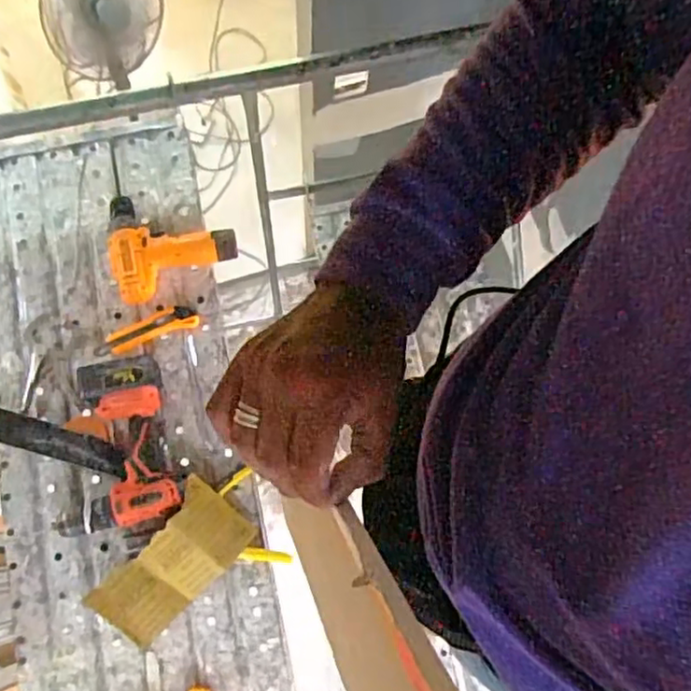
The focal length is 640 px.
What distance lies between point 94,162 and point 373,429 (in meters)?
0.99

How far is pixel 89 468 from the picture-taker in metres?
0.95

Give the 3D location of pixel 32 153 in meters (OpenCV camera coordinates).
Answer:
(-0.568, -0.347, 1.155)

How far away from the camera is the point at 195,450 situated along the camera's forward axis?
0.99 metres

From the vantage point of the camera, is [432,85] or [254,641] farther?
[432,85]

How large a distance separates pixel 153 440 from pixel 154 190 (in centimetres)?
45.1

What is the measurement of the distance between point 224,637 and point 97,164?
0.84 metres

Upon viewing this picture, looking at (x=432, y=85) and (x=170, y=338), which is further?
(x=432, y=85)

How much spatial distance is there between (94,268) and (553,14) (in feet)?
2.97

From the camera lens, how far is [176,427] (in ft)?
3.30

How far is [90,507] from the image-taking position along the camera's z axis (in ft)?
3.00

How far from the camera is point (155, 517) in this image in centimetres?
92.8

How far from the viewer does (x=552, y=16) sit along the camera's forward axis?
1.204 feet

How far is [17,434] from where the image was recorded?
3.075 feet

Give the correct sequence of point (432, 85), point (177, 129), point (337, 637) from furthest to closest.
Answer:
point (432, 85), point (177, 129), point (337, 637)

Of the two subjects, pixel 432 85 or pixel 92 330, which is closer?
pixel 92 330

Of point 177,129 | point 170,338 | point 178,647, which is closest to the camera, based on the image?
point 178,647

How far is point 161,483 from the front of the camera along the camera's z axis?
922 millimetres

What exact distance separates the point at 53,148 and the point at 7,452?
56.2cm

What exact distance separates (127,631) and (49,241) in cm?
66.5

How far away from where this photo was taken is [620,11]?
0.34 meters

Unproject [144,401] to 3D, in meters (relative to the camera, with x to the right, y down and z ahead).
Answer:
(-0.302, 0.085, 0.943)

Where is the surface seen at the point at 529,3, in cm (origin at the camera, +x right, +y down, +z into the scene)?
(10.1, -18.8, 37.7)
